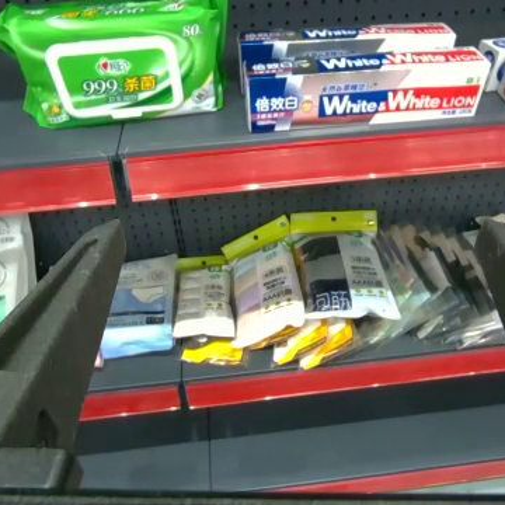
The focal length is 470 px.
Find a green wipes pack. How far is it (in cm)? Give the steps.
Location: (118, 58)
Opposite edges: (21, 67), (219, 60)
Span in the image = √((219 − 21)² + (67 − 60)²) = 198 px
Real span ≈ 17.8 cm
Depth = focal length × real span / span in the image = 470 × 17.8 / 198 = 42.3 cm
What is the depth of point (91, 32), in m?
0.405
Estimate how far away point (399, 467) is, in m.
0.937
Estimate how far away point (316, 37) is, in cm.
47.9
